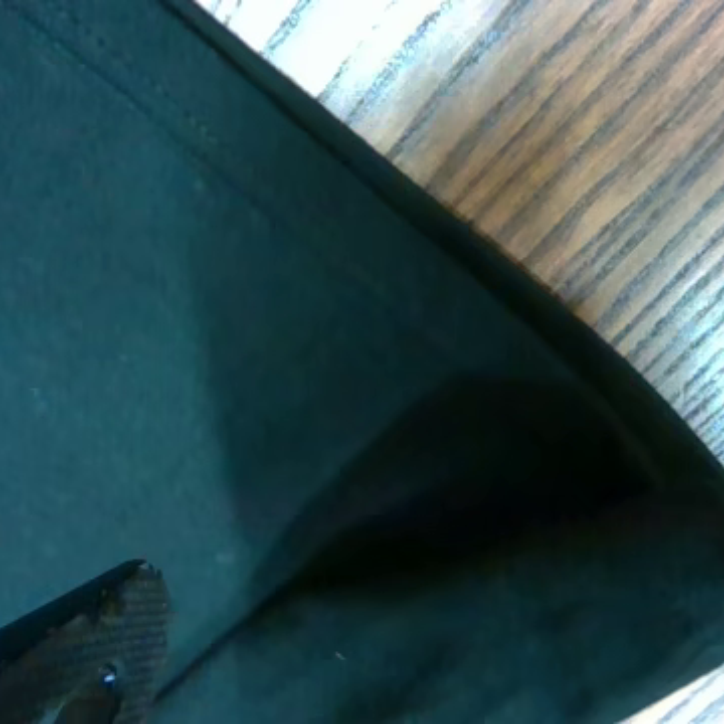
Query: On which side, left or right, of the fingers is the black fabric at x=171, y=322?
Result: That's left.
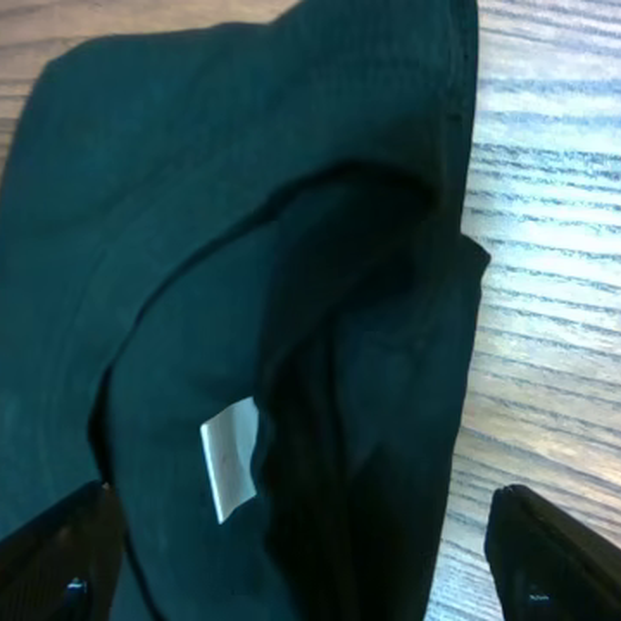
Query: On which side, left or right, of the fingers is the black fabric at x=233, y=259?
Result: That's left.
